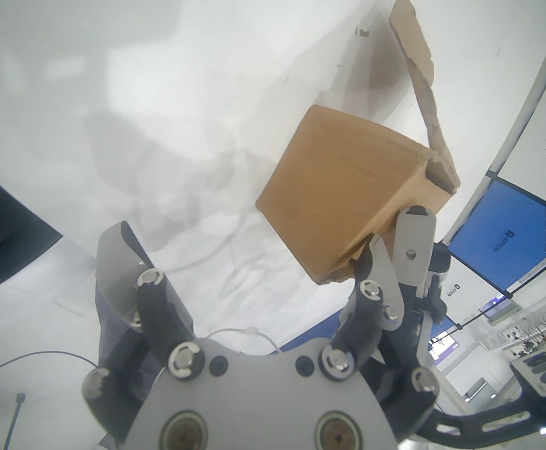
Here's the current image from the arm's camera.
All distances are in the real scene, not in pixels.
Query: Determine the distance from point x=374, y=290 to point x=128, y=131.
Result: It's about 13.3 cm.
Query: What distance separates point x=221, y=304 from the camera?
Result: Looks like 23.4 cm.
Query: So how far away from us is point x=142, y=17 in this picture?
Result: The depth is 7.4 cm.
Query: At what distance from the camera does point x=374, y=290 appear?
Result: Somewhere near 8.1 cm.
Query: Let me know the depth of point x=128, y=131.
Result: Depth: 9.7 cm.
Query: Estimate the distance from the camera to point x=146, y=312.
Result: 7.0 cm.
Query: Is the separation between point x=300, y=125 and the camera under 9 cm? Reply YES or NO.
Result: NO
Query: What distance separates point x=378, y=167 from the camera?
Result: Somewhere near 10.1 cm.
